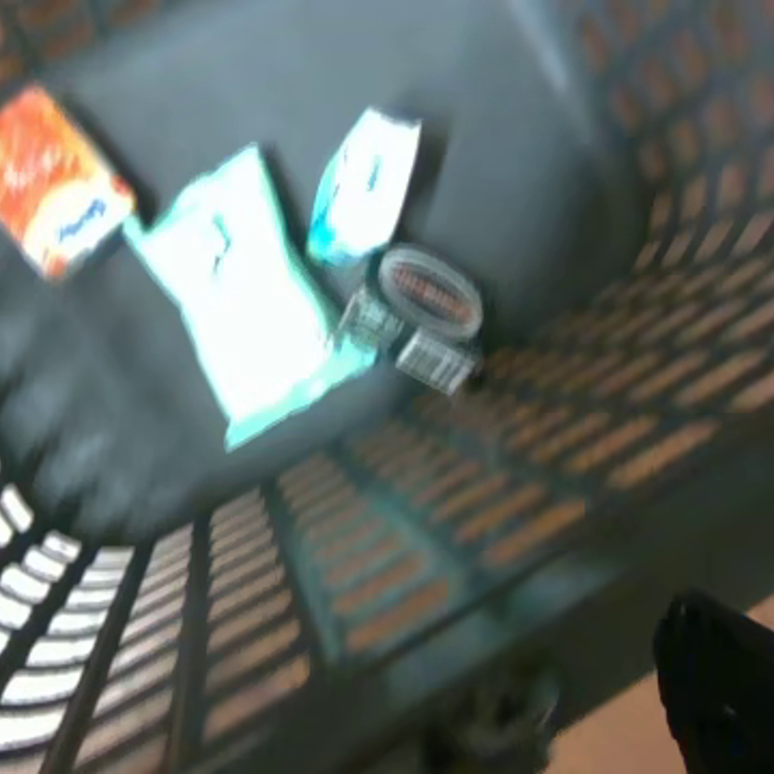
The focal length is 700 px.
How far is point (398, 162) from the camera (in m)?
0.292
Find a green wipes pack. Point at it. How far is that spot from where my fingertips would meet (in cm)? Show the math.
Where the fingertips would meet: pixel (308, 636), depth ≈ 9.5 cm
Green wipes pack: pixel (216, 250), depth ≈ 32.1 cm
Forward = object depth - fingertip depth = 32.1 - 9.5 = 22.6 cm
Right of the fingertips ≈ -4.5 cm
Down from the fingertips ≈ -9.7 cm
Straight-line distance = sqrt(forward^2 + right^2 + down^2) = sqrt(22.6^2 + (-4.5)^2 + (-9.7)^2) = 25.0 cm
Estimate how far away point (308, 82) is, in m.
0.358
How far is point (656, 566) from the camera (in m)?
0.125
